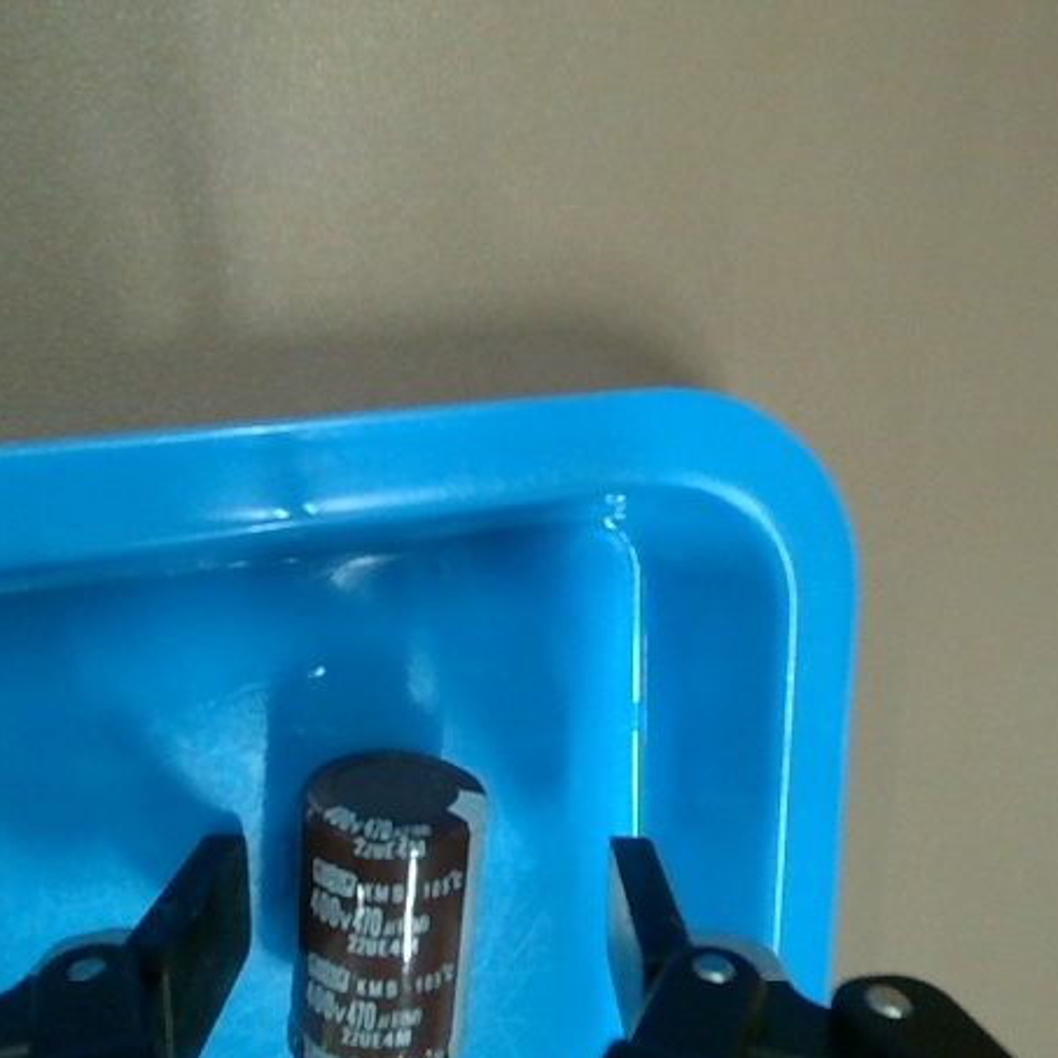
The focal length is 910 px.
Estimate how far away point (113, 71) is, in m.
0.120
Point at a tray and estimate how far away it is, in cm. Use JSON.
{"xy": [22, 666], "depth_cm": 13.4}
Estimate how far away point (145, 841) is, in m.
0.147
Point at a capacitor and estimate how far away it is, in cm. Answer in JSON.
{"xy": [391, 818], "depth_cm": 13.3}
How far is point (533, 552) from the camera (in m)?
0.157
